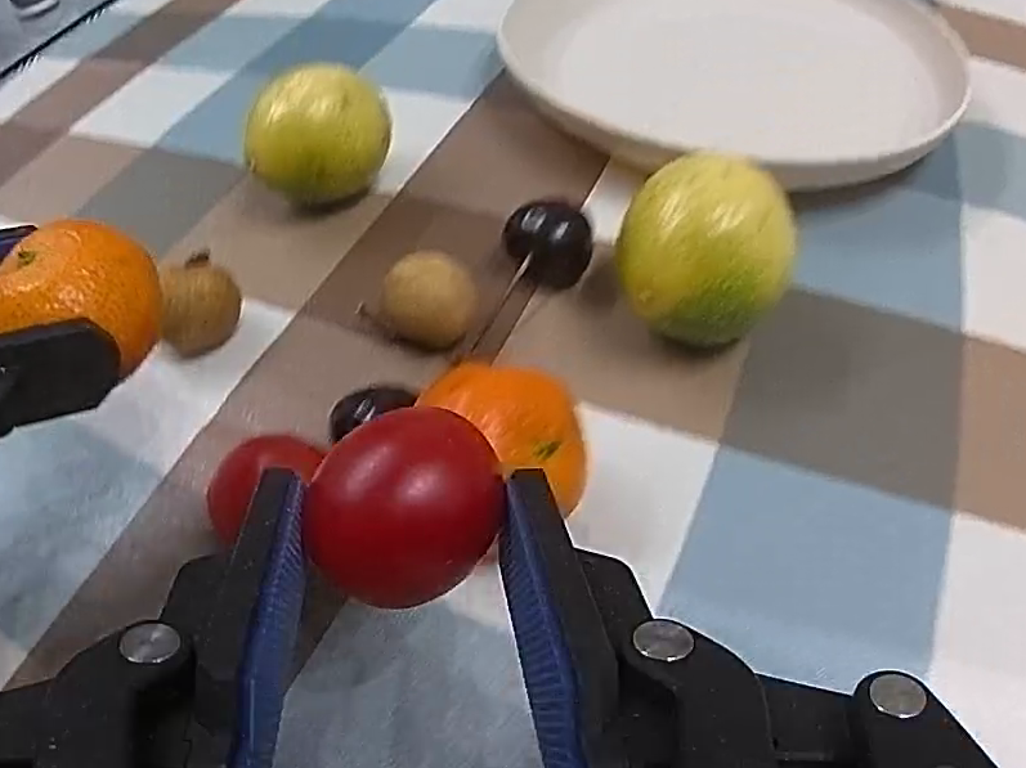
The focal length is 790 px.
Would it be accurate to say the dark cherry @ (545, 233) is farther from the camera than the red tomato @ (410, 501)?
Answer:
yes
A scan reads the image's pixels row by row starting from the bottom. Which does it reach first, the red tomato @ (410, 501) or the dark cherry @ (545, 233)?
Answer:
the red tomato
